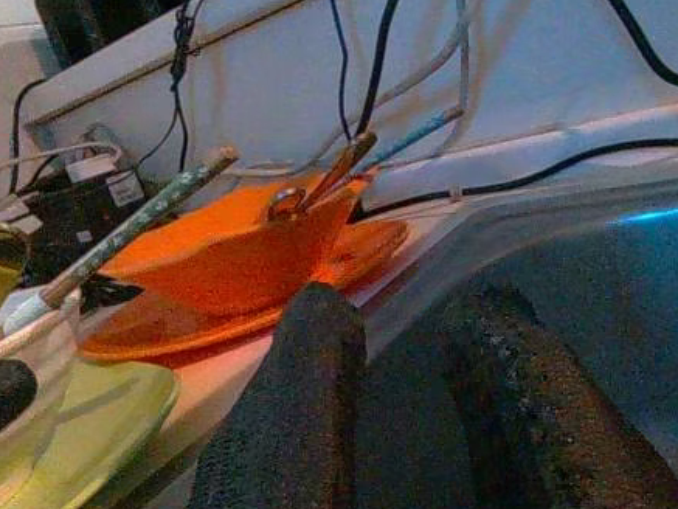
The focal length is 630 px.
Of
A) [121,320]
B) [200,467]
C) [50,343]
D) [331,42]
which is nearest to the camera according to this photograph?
[200,467]

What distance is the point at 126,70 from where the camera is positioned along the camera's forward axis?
0.685 m

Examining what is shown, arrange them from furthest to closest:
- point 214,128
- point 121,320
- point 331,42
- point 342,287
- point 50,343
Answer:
point 214,128, point 331,42, point 121,320, point 342,287, point 50,343

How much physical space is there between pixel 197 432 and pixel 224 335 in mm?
86

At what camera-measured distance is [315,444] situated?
0.064 meters

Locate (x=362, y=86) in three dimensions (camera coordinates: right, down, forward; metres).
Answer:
(0.019, -0.139, 0.520)

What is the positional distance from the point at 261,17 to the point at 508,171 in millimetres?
261

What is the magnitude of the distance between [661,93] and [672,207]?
10.6cm

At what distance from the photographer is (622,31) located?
16.06 inches

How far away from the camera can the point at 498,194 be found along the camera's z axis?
475mm

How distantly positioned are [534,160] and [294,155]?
8.94 inches

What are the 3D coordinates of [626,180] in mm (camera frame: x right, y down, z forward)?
(187, -48, 403)

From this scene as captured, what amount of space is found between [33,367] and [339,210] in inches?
7.67

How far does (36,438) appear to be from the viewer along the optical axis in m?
0.242

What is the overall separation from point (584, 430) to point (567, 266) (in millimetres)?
324

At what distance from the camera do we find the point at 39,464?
0.849ft

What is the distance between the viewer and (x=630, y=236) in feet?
1.172

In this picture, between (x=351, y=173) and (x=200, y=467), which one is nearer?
(x=200, y=467)

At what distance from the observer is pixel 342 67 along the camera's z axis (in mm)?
530

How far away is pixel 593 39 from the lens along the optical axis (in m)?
0.419

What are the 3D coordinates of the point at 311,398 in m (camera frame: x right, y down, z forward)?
(-0.003, 0.017, 0.071)

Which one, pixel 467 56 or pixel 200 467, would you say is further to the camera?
pixel 467 56

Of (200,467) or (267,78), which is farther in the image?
(267,78)
